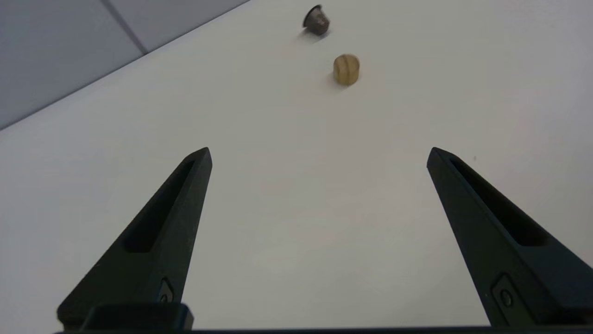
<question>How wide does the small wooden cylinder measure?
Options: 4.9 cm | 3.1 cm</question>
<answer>3.1 cm</answer>
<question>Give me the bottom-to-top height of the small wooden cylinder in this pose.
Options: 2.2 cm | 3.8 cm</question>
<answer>2.2 cm</answer>
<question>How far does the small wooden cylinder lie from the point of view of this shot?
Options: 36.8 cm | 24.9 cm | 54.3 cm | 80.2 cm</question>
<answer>36.8 cm</answer>
